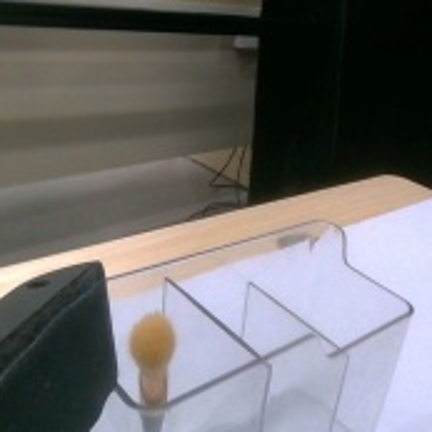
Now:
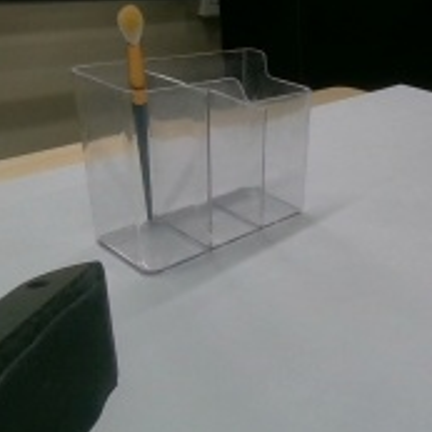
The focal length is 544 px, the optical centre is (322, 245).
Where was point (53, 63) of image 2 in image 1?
[75, 84]
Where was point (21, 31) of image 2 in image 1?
[45, 48]
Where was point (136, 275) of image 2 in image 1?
out of view
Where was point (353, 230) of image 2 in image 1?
out of view
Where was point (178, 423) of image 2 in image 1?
out of view
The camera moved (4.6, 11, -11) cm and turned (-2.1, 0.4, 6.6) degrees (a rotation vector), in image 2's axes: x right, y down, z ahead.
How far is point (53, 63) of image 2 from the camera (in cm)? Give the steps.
Match in image 1: (75, 84)
Lens distortion: small
With the camera's turn undone = (75, 84) rotated by (2.1, -0.4, -6.6) degrees = (49, 92)
Shift in y = 92 − 63 = 29 px
Pixels from centre = 92 − 245 = -153 px
Depth = (focal length × move down − pixels from centre × move ahead) / shift = (544 × 11 − (-153) × (-11)) / 29 = (5984 − 1683) / 29 = 4301 / 29 = 148.3 cm
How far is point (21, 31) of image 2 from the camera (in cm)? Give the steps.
Match in image 1: (45, 48)
Lens distortion: small
With the camera's turn undone = (45, 48) rotated by (2.1, -0.4, -6.6) degrees = (14, 59)
Shift in y = 59 − 31 = 28 px
Pixels from centre = 59 − 245 = -186 px
Depth = (focal length × move down − pixels from centre × move ahead) / shift = (544 × 11 − (-186) × (-11)) / 28 = (5984 − 2046) / 28 = 3938 / 28 = 140.6 cm
